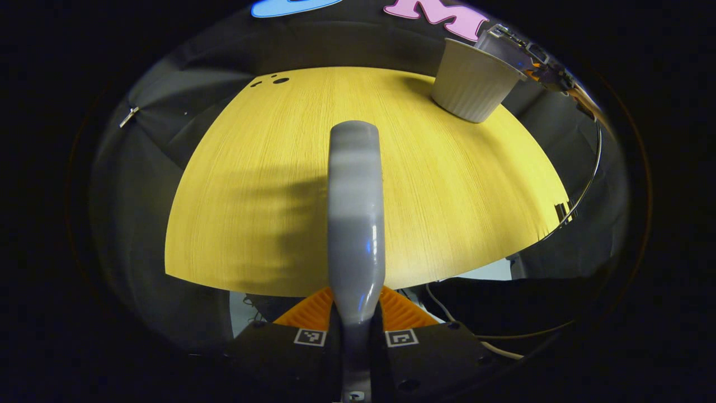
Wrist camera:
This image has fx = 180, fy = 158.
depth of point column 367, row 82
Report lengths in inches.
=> roughly 14.2 inches
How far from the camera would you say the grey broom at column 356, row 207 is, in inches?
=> roughly 4.0 inches
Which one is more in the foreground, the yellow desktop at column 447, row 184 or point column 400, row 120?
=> the yellow desktop at column 447, row 184
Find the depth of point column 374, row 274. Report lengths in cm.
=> roughly 9.4 centimeters
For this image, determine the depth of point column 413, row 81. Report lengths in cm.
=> roughly 39.8 centimeters
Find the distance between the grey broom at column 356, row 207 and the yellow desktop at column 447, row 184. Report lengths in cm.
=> roughly 21.2 centimeters
